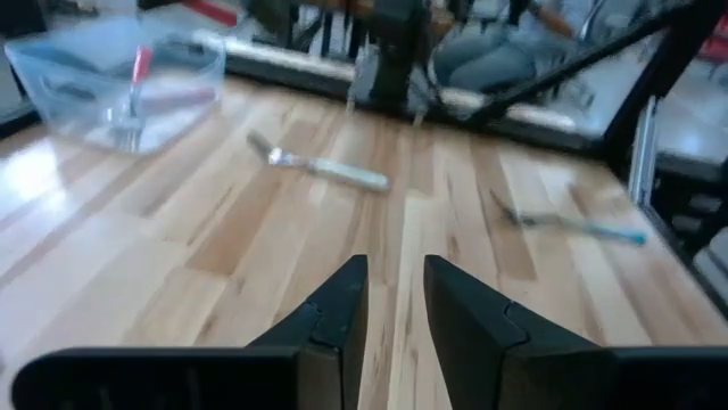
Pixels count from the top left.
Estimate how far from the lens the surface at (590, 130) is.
The surface at (590, 130) sits about 62.4 centimeters away.
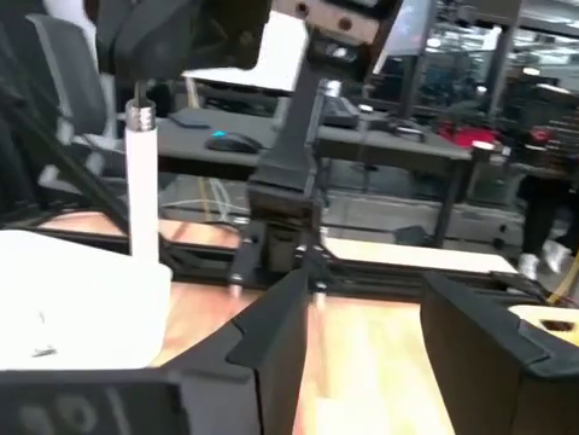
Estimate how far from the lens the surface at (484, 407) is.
The surface at (484, 407) sits about 6.7 centimeters away.
